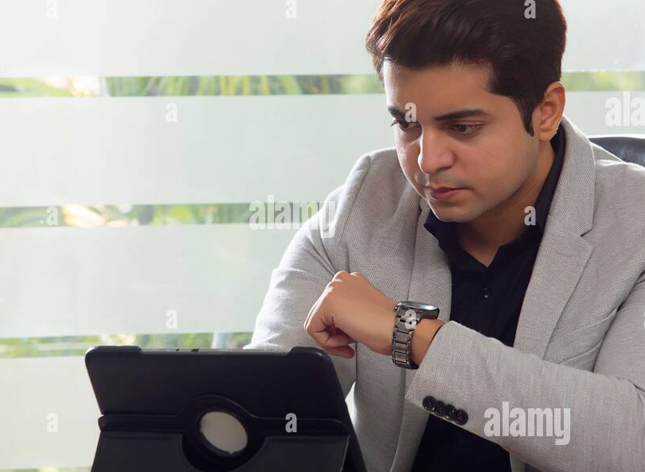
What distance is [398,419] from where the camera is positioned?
182 cm

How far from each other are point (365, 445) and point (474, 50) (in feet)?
2.48

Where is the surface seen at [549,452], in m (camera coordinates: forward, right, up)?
(1.42, 0.32, -0.31)

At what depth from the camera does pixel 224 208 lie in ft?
10.8

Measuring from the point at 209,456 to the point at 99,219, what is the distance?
2.11 meters

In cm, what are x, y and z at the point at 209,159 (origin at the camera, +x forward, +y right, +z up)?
(328, -38, 25)

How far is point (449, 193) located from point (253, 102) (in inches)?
68.2

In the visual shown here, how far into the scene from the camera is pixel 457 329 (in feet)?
4.73

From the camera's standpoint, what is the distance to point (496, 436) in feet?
4.65

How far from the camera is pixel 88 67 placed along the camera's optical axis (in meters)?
3.25

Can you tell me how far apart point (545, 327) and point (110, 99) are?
6.61 ft

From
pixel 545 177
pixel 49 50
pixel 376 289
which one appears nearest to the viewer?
pixel 376 289

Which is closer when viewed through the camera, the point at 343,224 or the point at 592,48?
the point at 343,224

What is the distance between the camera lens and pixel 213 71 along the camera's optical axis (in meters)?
3.30

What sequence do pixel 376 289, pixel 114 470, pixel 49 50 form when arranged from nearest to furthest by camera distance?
1. pixel 114 470
2. pixel 376 289
3. pixel 49 50

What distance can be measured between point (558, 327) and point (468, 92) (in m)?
0.43

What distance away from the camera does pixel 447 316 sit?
5.95 ft

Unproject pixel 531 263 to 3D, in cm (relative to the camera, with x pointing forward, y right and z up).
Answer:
(184, 39, -5)

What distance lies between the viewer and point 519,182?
5.68 ft

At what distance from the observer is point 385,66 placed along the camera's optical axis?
5.56 ft

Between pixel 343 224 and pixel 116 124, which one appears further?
pixel 116 124

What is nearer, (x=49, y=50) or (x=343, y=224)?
(x=343, y=224)

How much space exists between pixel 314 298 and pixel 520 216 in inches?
16.5
